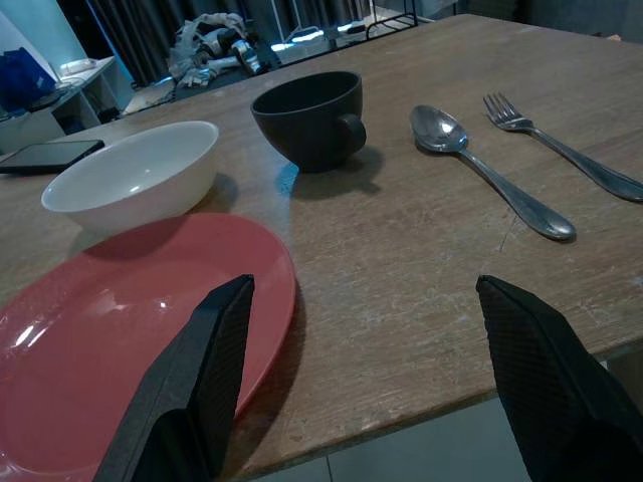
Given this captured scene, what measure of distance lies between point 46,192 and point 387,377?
32.6 centimetres

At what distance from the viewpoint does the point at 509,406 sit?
0.298 feet

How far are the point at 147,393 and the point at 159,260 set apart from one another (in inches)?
10.14

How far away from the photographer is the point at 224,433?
82 mm

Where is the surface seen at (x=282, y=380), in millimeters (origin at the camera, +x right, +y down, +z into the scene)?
(-20, 68, 204)

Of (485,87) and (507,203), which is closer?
(507,203)

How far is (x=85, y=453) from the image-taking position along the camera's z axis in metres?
0.194

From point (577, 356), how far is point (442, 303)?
148mm

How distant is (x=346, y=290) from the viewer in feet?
0.802

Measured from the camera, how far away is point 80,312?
0.282m

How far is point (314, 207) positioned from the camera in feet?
1.084

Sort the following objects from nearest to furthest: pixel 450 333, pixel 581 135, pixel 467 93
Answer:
pixel 450 333
pixel 581 135
pixel 467 93

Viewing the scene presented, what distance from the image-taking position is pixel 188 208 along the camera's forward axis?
1.157ft

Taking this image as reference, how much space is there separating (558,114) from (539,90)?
63 mm

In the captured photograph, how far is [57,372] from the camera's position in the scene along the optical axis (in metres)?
0.243

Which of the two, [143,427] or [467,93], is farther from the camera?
[467,93]

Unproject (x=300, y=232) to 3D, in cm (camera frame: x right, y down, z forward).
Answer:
(-1.7, -0.8, 30.5)

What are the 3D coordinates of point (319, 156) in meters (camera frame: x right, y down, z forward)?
(-0.003, -0.074, 0.353)

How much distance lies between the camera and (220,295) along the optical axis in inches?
3.74

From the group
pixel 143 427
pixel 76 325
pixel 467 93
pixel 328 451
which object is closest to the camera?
pixel 143 427

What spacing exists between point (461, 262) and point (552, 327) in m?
0.166

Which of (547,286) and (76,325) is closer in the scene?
(547,286)

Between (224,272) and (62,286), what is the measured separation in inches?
4.84
